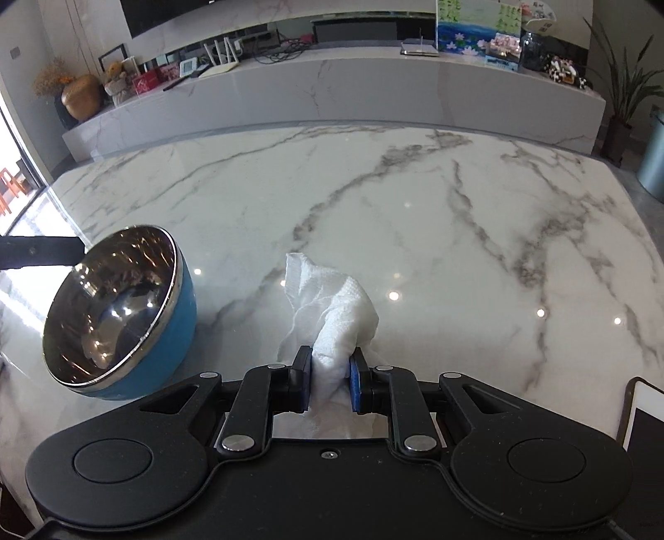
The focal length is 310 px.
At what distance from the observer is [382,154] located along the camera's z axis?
0.34 m

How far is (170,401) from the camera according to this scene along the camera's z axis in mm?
73

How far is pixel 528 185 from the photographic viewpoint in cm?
28.0

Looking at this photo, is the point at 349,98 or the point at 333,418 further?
the point at 349,98

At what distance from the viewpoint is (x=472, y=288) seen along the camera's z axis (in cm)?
21.5

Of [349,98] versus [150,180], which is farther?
[349,98]

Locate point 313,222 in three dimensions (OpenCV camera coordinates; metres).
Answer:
(-0.015, -0.051, 0.277)

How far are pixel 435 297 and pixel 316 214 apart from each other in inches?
5.30

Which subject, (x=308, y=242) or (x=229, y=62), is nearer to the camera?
(x=308, y=242)

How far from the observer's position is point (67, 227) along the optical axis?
36.7 centimetres

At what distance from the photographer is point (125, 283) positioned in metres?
0.21

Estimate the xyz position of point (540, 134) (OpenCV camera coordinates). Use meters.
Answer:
(0.926, -0.639, 1.024)

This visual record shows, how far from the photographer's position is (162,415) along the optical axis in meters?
0.06

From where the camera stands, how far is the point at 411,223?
0.26m

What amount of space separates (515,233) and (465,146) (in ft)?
0.51

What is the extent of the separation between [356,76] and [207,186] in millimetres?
1059

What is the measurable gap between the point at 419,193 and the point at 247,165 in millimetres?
211

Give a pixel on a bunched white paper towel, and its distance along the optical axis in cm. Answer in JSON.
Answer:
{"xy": [332, 299], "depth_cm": 14.6}
